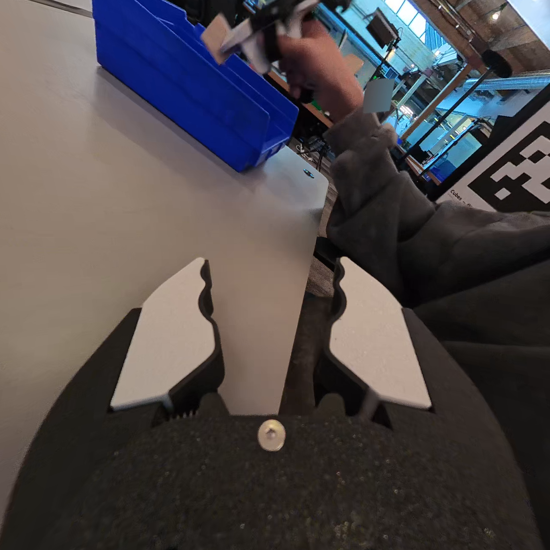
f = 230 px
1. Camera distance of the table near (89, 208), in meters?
roughly 0.204 m
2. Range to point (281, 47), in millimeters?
roughly 327 mm
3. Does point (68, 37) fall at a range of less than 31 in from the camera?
yes
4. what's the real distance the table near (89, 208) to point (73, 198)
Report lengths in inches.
roughly 0.5 in
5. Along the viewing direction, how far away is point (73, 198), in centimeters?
roughly 20.1 cm
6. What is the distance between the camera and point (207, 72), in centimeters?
roughly 31.3 cm
